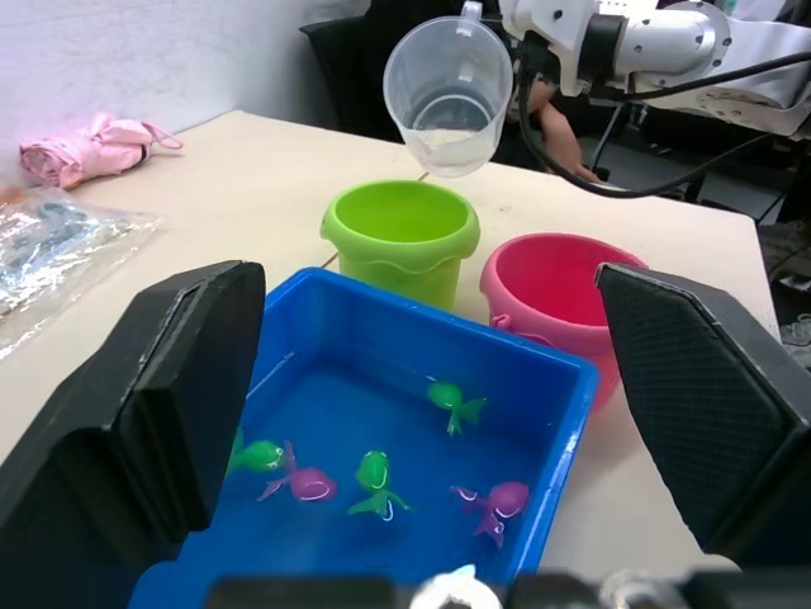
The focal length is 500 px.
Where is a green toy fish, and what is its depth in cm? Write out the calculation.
Position in the image: (373, 476)
Opposite edges: (378, 514), (388, 460)
Size in pixels = sqrt((388 - 378)^2 + (514 - 460)^2) = 55 px
Real size ≈ 2.9 cm
Distance from the camera = focal length * real size / size in pixels = 500 * 2.9 / 55 = 26.4 cm
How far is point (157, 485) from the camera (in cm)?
6.2
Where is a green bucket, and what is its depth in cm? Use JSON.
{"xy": [395, 244], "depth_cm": 32.2}
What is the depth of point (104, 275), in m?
0.463
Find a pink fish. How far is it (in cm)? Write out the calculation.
Position in the image: (504, 501)
Opposite edges: (453, 486), (513, 516)
Size in pixels = sqrt((513 - 453)^2 + (516 - 486)^2) = 67 px
Real size ≈ 3.5 cm
Distance from the camera = focal length * real size / size in pixels = 500 * 3.5 / 67 = 26.1 cm
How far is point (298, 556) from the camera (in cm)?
23.7
